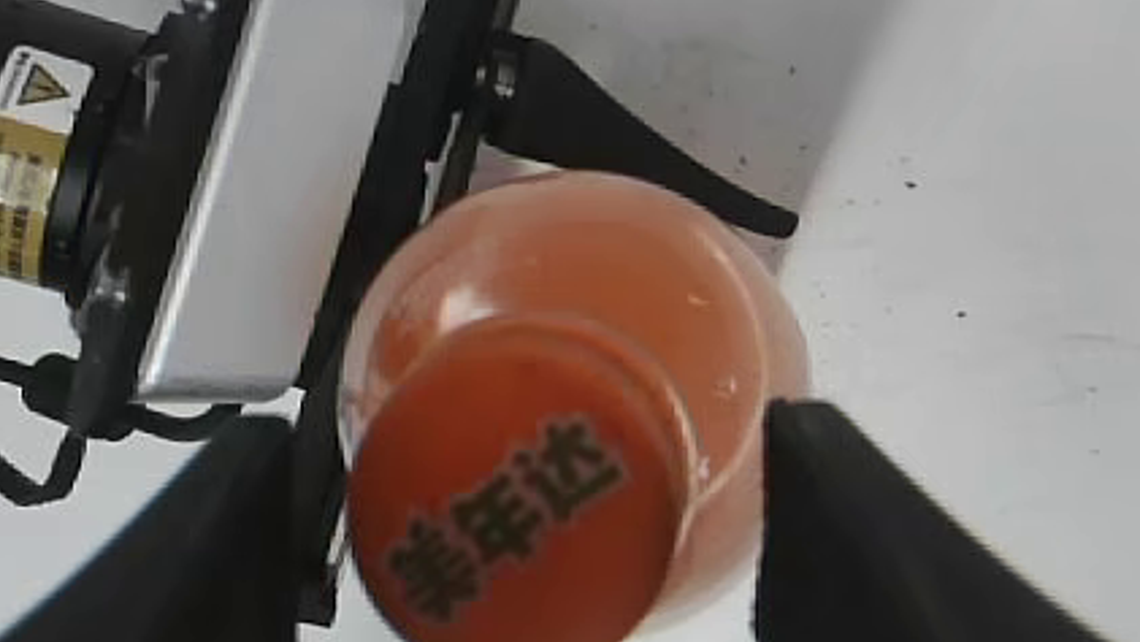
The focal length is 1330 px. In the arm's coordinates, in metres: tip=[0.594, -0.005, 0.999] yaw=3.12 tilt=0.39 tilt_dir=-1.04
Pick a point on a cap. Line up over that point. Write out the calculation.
Cap: at (515, 499)
Spot straight below the gripper: (529, 507)
Error right in the picture ≈ 0.002 m
Error up in the picture ≈ 0.005 m
Picture right, in the arm's axes = (cos(yaw), sin(yaw)) = (cos(3.12), sin(3.12)) = (-1.000, 0.022)
Picture up, in the arm's axes = (-sin(yaw), cos(yaw)) = (-0.022, -1.000)
Move = error right * picture right + error up * picture up = 0.002 * (-1.000, 0.022) + 0.005 * (-0.022, -1.000) = (-0.002, -0.005) m
Goal = tip + move = (0.594, -0.005) + (-0.002, -0.005) = (0.592, -0.010) m
Length of the move = sqrt((-0.002)^2 + (-0.005)^2) = 0.005 m
Lined up before moving (within 0.02 m)? 0.005 < 0.02, so yes
